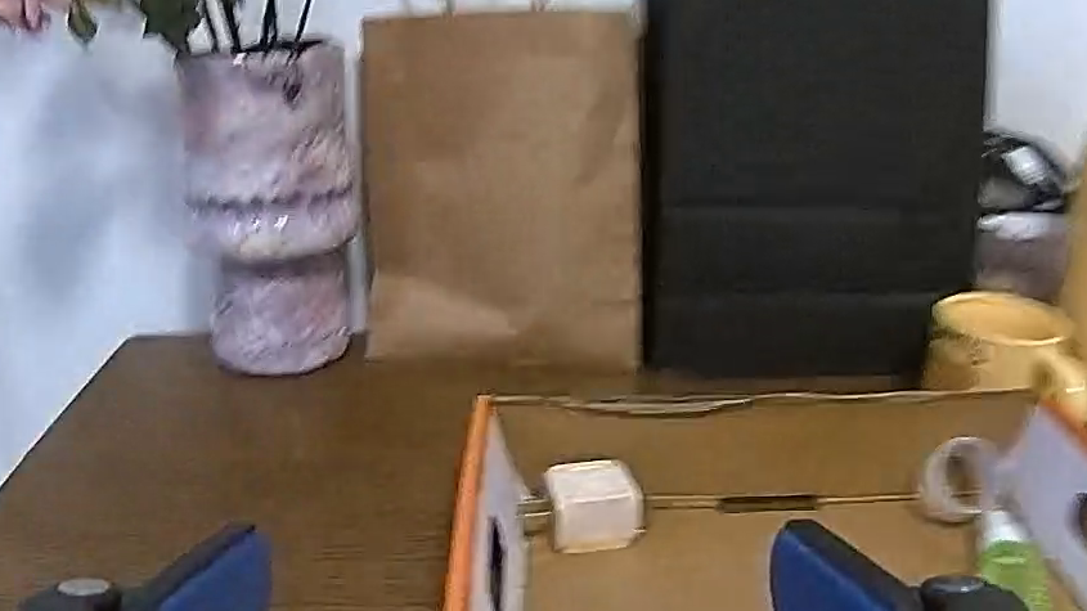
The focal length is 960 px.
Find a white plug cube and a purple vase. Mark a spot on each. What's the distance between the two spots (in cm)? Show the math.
White plug cube: at (596, 501), depth ≈ 48.0 cm
Purple vase: at (268, 135), depth ≈ 63.2 cm
Difference across the image ≈ 30.0 cm
Depth difference = 63.2 - 48.0 = 15.2 cm
Total distance = sqrt(difference across the image^2 + depth difference^2) = sqrt(30.0^2 + 15.2^2) = 33.6 cm
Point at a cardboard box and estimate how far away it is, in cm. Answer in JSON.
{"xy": [724, 466], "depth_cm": 52.2}
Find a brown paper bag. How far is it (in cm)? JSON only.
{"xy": [497, 117], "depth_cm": 69.5}
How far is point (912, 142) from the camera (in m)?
0.648
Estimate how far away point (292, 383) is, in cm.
68.8
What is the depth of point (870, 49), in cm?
63.0
